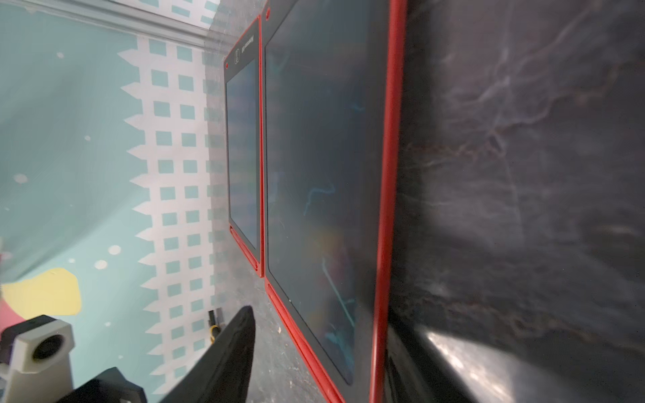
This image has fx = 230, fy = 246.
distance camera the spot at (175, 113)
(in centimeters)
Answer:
I'd say 52.0 cm.
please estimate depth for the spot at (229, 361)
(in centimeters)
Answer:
Close to 7.0 cm.
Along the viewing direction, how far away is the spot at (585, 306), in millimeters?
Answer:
Its depth is about 48 mm.
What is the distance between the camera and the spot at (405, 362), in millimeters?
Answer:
69 mm.
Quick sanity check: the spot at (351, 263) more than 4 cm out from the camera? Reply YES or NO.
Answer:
YES.
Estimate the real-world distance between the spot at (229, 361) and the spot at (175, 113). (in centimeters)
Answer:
It's about 58.5 cm.
